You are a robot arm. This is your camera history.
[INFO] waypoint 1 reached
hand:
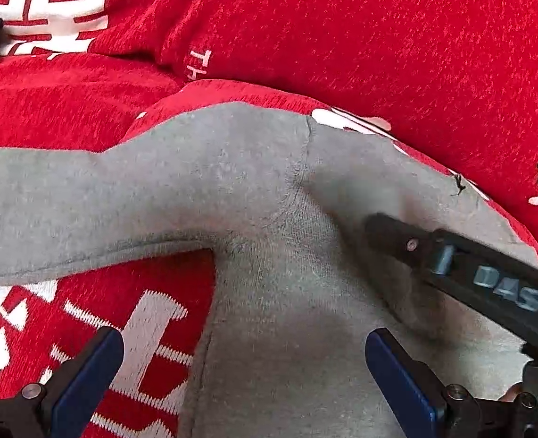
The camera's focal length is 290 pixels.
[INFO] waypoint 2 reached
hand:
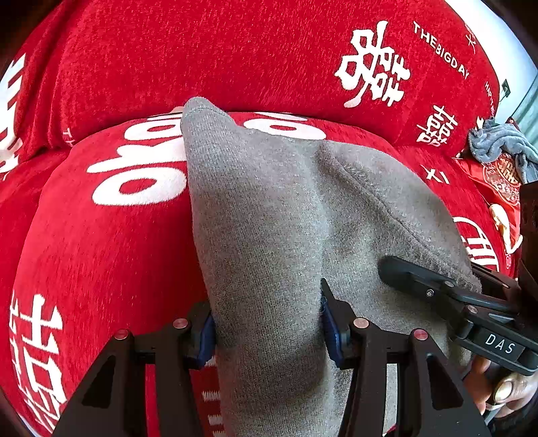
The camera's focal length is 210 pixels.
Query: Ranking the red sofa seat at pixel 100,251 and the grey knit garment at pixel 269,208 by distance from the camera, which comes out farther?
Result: The red sofa seat.
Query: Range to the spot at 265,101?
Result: Approx. 30 cm.
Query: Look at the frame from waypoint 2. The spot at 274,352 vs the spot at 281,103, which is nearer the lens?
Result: The spot at 274,352.
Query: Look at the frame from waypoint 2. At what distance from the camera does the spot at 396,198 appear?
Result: Approx. 14 cm.
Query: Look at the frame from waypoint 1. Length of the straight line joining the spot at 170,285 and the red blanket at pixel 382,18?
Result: Approx. 32 cm.
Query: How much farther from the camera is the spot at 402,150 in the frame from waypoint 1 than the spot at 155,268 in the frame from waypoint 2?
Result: 20 cm.
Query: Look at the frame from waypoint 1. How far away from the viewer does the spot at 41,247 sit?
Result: Approx. 13 cm.
